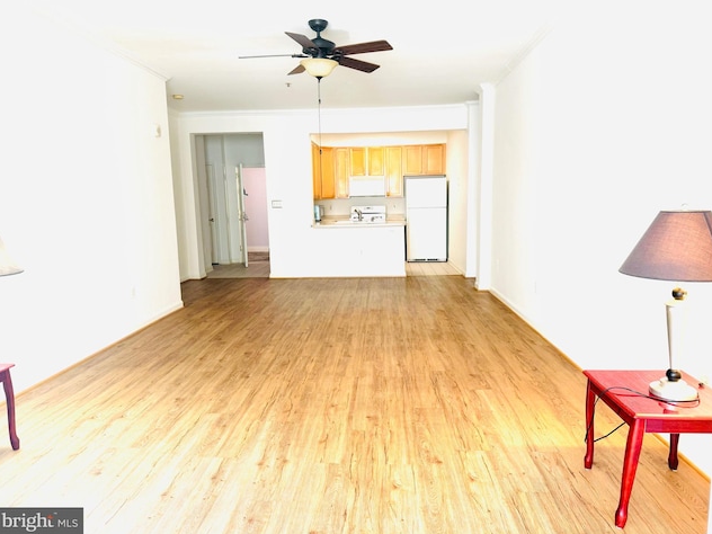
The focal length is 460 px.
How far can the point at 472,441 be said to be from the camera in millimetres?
2340

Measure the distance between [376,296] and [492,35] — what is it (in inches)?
126

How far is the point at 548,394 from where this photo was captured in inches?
113

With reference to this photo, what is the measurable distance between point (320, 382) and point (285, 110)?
5.08 meters

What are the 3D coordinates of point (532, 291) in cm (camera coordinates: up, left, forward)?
(-23, -166, 433)

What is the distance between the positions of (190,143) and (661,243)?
693 centimetres

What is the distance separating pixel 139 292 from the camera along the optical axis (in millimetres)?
4469

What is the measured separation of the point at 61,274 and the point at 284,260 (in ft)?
13.6

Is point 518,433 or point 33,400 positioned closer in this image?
point 518,433

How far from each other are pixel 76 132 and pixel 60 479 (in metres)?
2.68

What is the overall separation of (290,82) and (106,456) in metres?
4.43

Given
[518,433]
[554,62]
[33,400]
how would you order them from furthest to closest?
[554,62] → [33,400] → [518,433]

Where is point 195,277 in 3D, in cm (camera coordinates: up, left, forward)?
(-18, 263, 756)

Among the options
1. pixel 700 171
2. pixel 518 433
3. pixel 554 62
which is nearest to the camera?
pixel 700 171

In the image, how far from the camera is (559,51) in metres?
3.56

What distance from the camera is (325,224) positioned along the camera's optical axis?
24.7ft

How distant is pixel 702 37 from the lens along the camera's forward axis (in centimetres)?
193

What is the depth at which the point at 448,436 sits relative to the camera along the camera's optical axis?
239cm

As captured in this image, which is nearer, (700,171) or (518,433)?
(700,171)

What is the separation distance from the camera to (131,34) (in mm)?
3773

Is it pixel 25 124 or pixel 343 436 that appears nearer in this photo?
pixel 343 436

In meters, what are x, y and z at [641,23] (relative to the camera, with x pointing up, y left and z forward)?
(1.29, -1.51, 2.43)

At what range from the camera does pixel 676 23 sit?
2109 millimetres
